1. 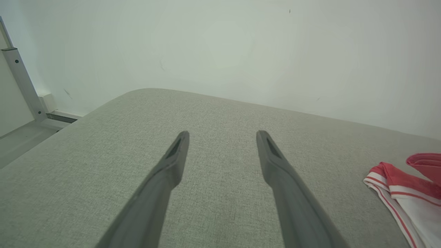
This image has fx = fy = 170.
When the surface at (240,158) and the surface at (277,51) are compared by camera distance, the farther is the surface at (277,51).
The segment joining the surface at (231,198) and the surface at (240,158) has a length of 7 centimeters.
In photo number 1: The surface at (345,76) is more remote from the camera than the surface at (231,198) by 34 centimeters.
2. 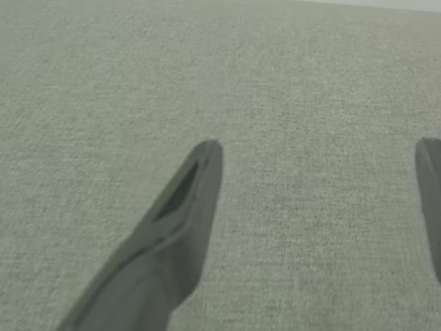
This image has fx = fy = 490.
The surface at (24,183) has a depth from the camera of 23 centimeters.
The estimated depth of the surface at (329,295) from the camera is 18 centimeters.
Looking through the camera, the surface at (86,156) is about 24 centimeters away.
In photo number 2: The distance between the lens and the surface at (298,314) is 18 centimeters.
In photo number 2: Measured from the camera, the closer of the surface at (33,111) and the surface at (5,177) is the surface at (5,177).
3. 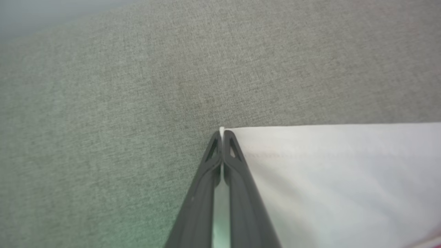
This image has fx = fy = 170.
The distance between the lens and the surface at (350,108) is 9 centimeters.
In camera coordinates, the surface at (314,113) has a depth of 9 centimeters.
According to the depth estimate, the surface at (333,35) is 11 centimeters from the camera.
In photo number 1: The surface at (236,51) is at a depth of 56 centimeters.
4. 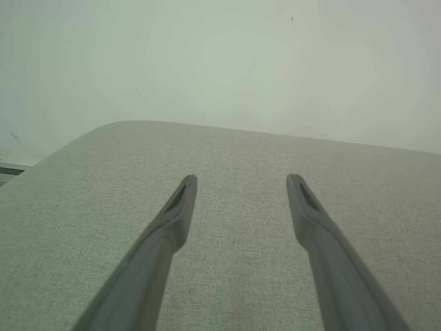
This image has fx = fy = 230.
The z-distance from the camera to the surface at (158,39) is 60 centimeters.
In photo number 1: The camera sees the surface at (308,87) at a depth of 58 centimeters.
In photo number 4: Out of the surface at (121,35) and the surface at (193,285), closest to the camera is the surface at (193,285).
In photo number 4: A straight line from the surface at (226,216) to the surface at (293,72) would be 50 centimeters long.
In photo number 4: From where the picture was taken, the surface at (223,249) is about 22 centimeters away.
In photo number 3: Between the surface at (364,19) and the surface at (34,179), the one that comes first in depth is the surface at (34,179).
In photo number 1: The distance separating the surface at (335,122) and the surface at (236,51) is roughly 36 centimeters.
